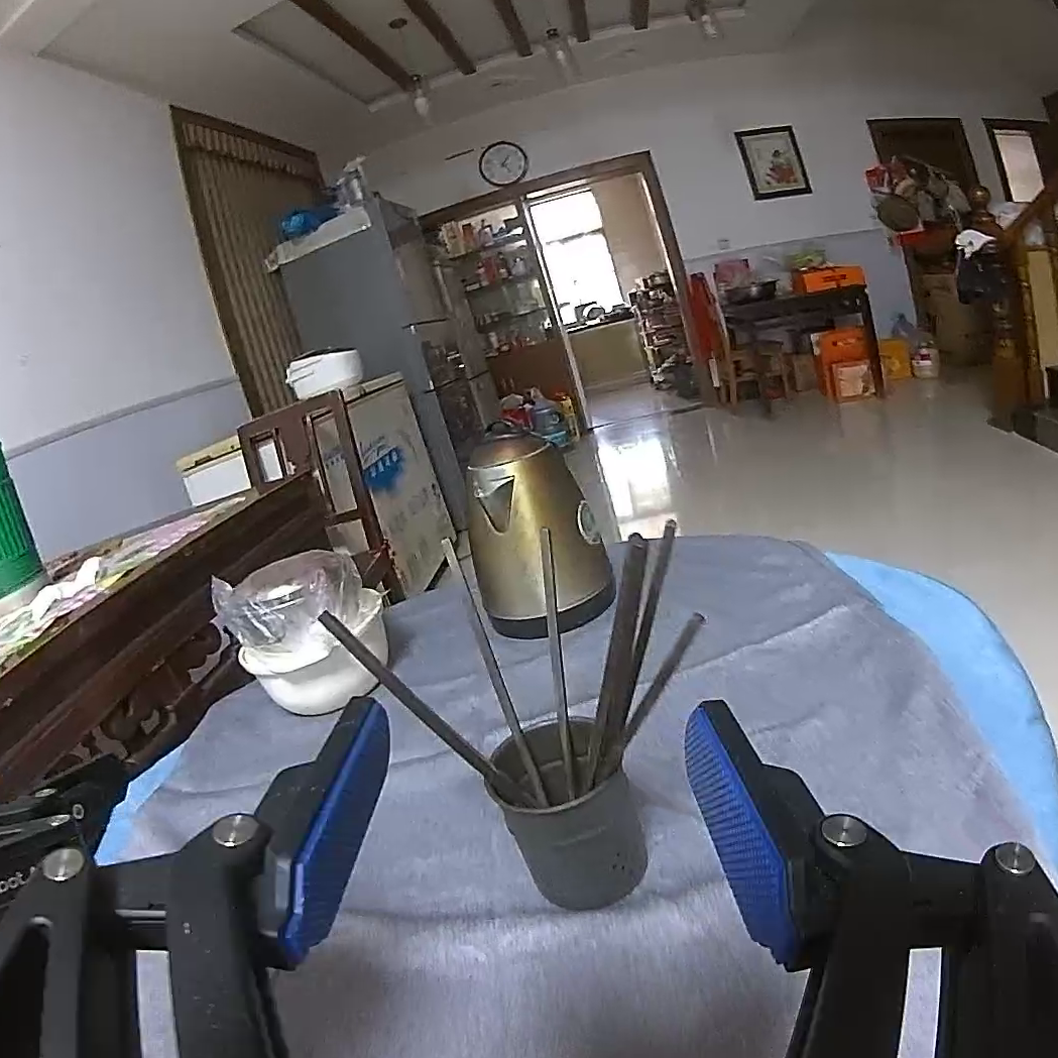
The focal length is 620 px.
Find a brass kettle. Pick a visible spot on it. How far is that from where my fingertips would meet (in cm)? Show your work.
Where the fingertips would meet: pixel (533, 714), depth ≈ 12.9 cm
Brass kettle: pixel (521, 485), depth ≈ 64.6 cm
Ahead = object depth - fingertip depth = 64.6 - 12.9 = 51.7 cm
Right of the fingertips ≈ -0.8 cm
Down from the fingertips ≈ -9.7 cm
Straight-line distance = √(ahead² + right² + down²) = √(51.7² + (-0.8)² + (-9.7)²) = 52.6 cm
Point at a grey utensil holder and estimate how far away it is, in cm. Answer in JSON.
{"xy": [583, 849], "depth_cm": 31.1}
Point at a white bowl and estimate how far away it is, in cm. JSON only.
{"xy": [315, 690], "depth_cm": 62.6}
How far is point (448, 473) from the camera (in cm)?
308.1
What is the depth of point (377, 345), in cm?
294.5
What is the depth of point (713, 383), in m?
4.514
